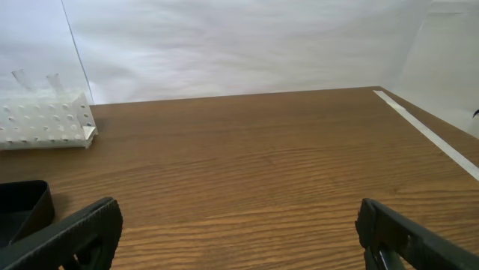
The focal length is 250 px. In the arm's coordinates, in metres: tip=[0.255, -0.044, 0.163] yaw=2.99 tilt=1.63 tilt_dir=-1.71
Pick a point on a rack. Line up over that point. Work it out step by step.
Rack: at (45, 123)
Going straight down, the gripper lands: below the image
Error right in the image: about -0.343 m
Error up in the image: about 0.264 m
Image right, in the arm's axes = (cos(yaw), sin(yaw)) = (cos(2.99), sin(2.99)) = (-0.989, 0.151)
Image up, in the arm's axes = (-sin(yaw), cos(yaw)) = (-0.151, -0.989)
Move = error right * image right + error up * image up = -0.343 * (-0.989, 0.151) + 0.264 * (-0.151, -0.989) = (0.299, -0.313) m
Goal = tip + move = (0.255, -0.044) + (0.299, -0.313) = (0.554, -0.357) m
Length of the move = sqrt(0.299^2 + (-0.313)^2) = 0.433 m
Already lined up (within 0.02 m)? 0.433 >= 0.02, so no
